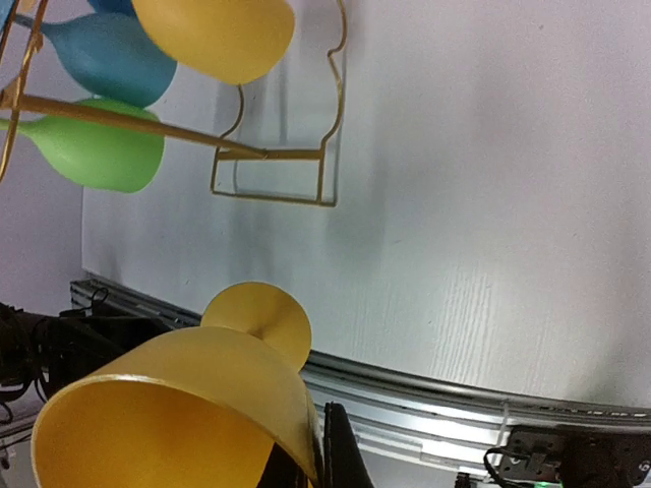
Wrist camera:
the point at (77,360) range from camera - 0.211m
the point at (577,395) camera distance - 0.284m
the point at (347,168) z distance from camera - 0.392m
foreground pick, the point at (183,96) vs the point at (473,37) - The point at (473,37)
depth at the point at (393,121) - 0.363m
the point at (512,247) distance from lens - 0.316m
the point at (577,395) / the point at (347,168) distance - 0.370m
